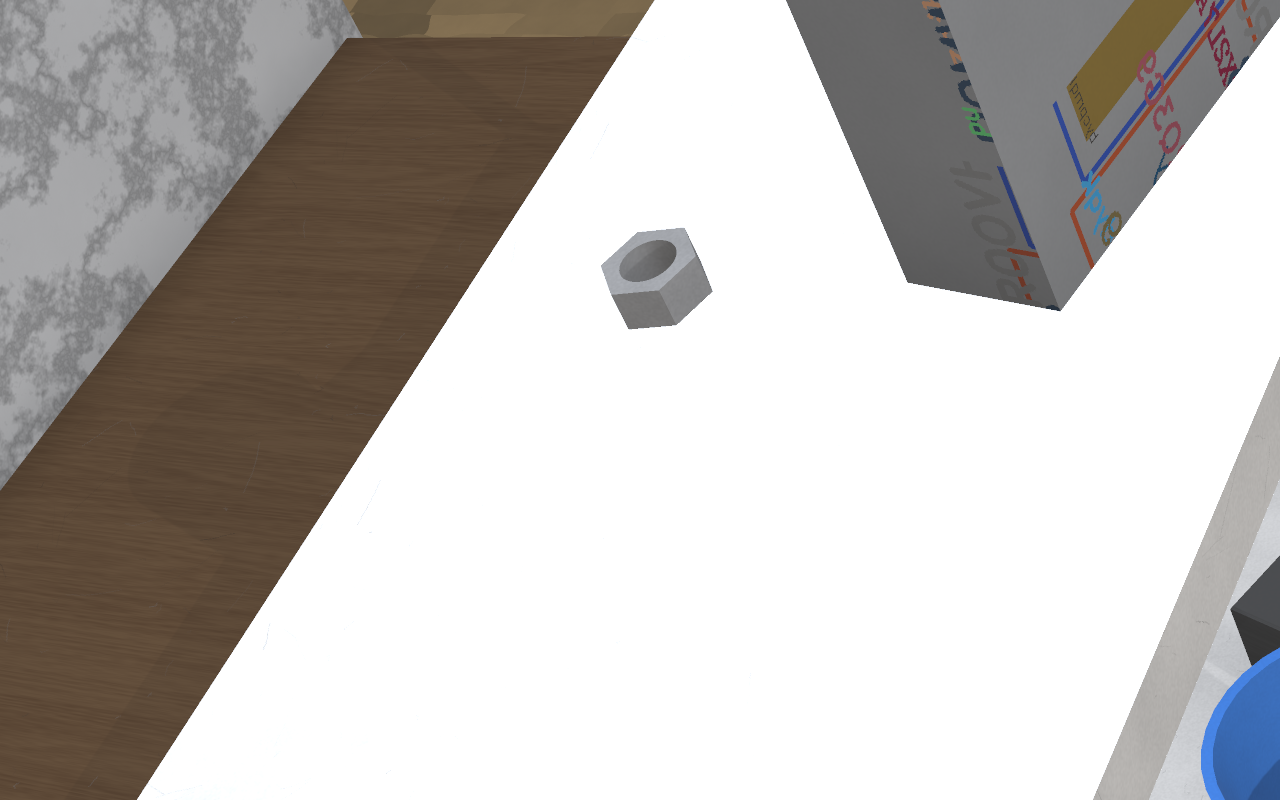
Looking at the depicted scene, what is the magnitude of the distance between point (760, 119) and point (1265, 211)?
13.0 centimetres

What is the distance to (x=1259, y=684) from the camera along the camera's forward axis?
30.65 inches

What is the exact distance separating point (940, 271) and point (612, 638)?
0.100 meters

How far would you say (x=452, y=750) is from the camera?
0.572 meters

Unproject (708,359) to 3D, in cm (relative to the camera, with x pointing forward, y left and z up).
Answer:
(62.8, -1.4, 0.8)

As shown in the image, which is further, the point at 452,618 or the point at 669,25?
the point at 669,25

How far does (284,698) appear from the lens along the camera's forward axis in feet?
1.971

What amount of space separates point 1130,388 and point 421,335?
1122mm

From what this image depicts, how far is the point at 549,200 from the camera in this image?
2.265 ft

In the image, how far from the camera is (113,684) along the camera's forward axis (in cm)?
155.7

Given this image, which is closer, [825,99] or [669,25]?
[825,99]

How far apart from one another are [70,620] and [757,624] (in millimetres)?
1093

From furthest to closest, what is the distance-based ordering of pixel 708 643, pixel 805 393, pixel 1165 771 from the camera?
pixel 1165 771 → pixel 805 393 → pixel 708 643

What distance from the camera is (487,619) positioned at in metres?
0.595

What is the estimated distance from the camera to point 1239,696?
2.544 ft

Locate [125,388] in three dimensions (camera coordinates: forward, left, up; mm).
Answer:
(1746, 290, 6)

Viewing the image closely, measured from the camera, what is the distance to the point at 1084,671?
0.527 metres

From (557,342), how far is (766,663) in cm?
11.8

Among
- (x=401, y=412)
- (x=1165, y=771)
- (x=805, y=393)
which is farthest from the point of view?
(x=1165, y=771)

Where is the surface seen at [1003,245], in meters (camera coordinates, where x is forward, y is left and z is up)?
(0.592, -0.069, 0.029)

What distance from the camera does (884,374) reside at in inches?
23.76

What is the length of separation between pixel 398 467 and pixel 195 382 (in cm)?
110.2
